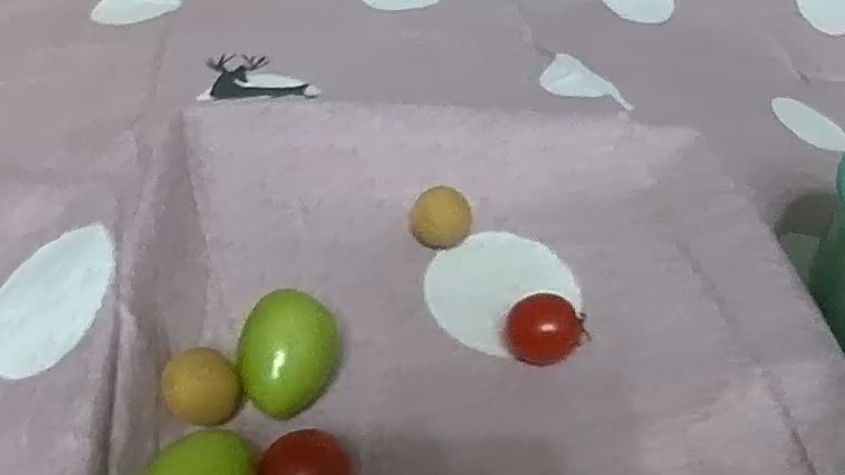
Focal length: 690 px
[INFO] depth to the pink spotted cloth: 40 centimetres
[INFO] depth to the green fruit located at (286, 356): 23 centimetres
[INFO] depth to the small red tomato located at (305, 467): 20 centimetres
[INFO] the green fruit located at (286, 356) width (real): 3 centimetres
